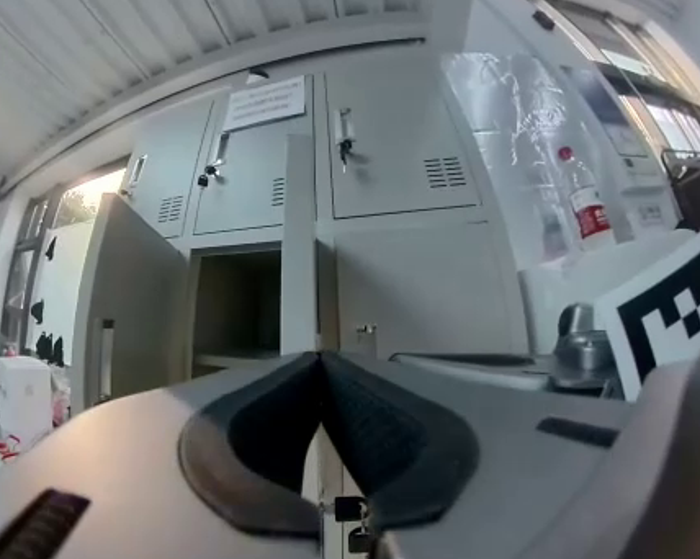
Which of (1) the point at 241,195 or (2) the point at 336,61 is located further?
(2) the point at 336,61

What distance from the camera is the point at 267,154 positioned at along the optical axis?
45.1cm

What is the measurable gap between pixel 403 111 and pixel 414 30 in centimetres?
119.5

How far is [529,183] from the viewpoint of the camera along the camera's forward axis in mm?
469

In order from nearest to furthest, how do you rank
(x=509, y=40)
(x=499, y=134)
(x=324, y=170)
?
(x=324, y=170) < (x=499, y=134) < (x=509, y=40)

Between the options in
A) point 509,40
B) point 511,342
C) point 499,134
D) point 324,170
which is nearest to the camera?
point 511,342

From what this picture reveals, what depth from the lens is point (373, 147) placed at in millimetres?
430

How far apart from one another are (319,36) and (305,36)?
92 mm

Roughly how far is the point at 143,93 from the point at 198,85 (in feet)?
1.483

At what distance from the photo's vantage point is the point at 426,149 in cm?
42.0

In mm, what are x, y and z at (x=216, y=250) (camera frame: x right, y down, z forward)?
(-258, -50, 434)

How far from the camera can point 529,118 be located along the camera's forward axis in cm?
49.3

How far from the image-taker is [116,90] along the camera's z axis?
3.471ft

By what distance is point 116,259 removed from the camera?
0.722 feet

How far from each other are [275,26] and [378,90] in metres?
1.331

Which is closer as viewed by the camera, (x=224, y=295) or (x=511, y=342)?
(x=511, y=342)

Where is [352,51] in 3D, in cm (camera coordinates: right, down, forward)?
(5.2, -130.1, 106.1)

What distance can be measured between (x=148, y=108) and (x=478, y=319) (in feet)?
7.243

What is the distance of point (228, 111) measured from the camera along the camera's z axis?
0.488 metres

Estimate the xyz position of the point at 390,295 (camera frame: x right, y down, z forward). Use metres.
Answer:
(0.061, 0.024, 0.382)

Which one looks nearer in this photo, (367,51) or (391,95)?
(391,95)

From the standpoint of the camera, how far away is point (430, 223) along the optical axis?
1.297 ft

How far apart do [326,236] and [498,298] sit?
0.293m
